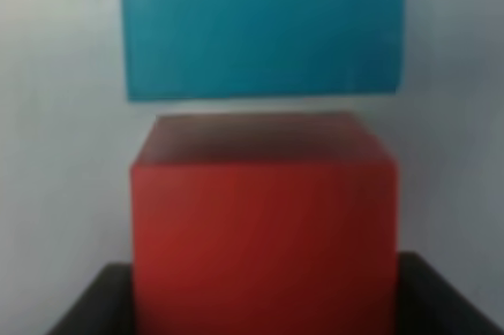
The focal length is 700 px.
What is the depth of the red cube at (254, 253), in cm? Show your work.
Physical size ≈ 3.8 cm
Endpoints: (134, 253), (395, 253)
Size in the image = 395 − 134 = 261 px
Depth = focal length × physical size ÷ size in the image = 700 × 3.8 ÷ 261 = 10.2 cm
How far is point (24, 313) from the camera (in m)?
0.10
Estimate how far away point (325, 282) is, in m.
0.10
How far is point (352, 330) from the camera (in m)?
0.11
